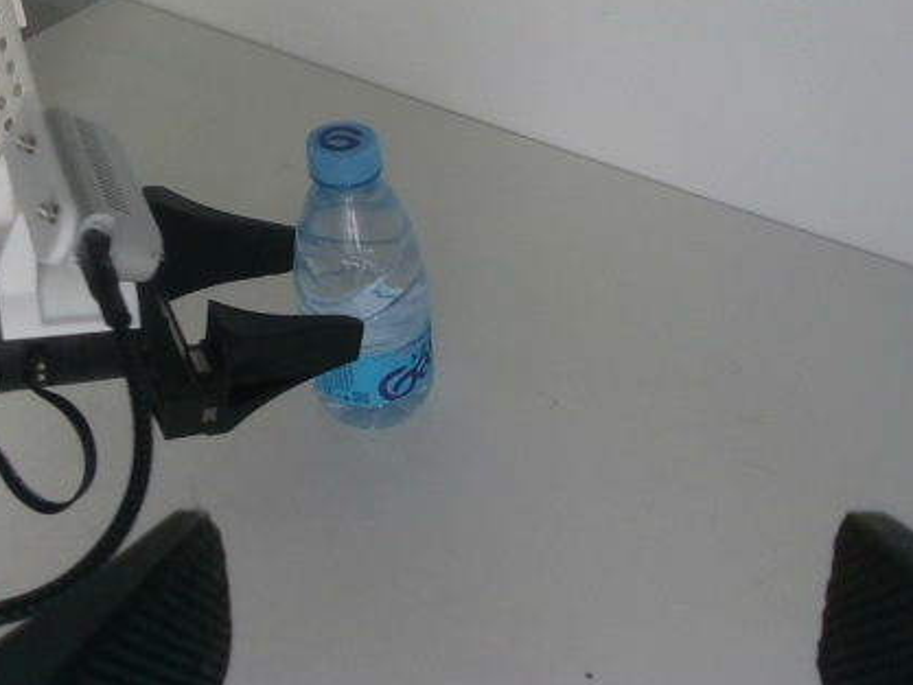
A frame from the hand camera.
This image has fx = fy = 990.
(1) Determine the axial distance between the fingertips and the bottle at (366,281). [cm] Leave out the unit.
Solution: 33.4
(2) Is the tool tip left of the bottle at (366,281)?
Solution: no
